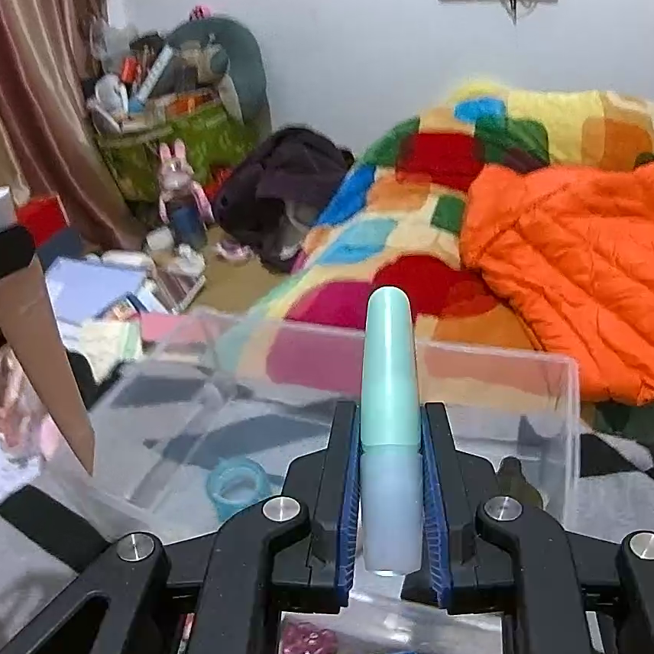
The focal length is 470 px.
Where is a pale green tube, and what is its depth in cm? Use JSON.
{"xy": [390, 431], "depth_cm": 10.6}
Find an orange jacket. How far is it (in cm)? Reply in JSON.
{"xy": [649, 273], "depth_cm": 44.8}
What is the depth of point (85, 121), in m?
1.594
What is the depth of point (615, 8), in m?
1.201
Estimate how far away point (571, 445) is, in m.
0.200
